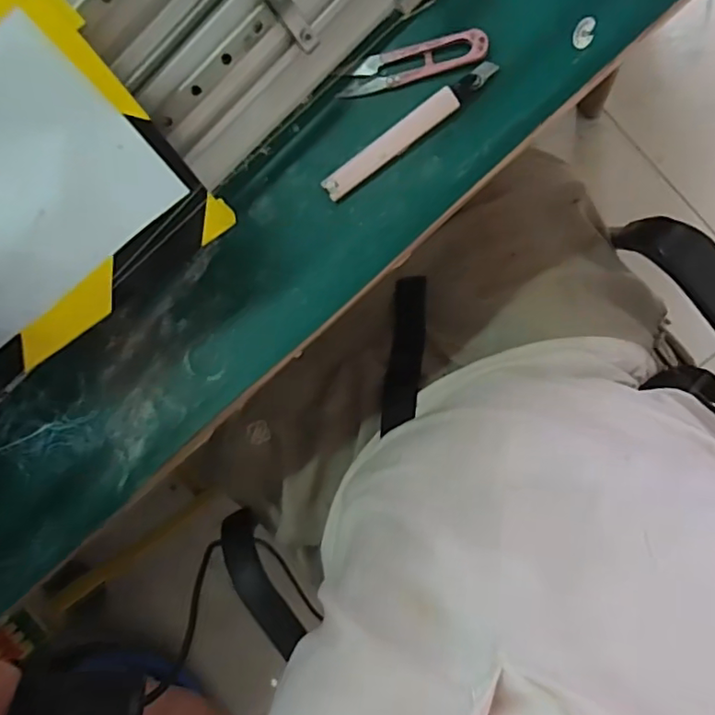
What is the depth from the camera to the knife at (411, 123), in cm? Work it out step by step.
Edges: (327, 195), (495, 63)
True span parallel to the image plane ≈ 14.1 cm
Apparent span = sqrt((495 - 327)^2 + (195 - 63)^2) = 214 px
Focal length ≈ 570 px
Depth = focal length * true span / apparent span = 570 * 14.1 / 214 = 37.6 cm
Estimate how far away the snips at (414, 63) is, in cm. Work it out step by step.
Edges: (348, 82), (489, 44)
True span parallel to the image plane ≈ 9.6 cm
Apparent span = sqrt((489 - 348)^2 + (82 - 44)^2) = 146 px
Depth = focal length * true span / apparent span = 570 * 9.6 / 146 = 37.5 cm
